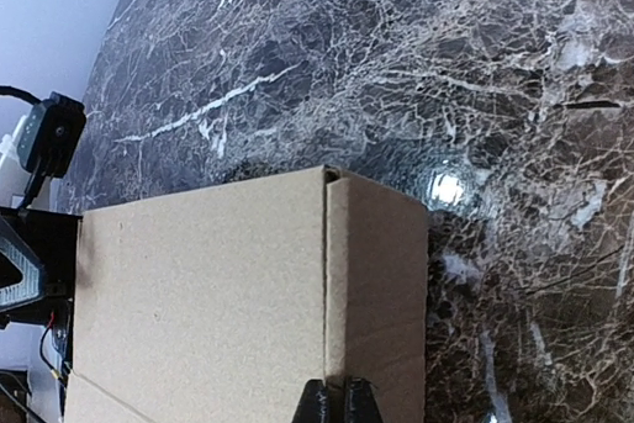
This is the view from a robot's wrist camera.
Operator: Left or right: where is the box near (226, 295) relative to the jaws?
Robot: I'm going with left.
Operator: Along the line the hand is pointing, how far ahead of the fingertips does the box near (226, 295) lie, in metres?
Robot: Something like 0.030 m.
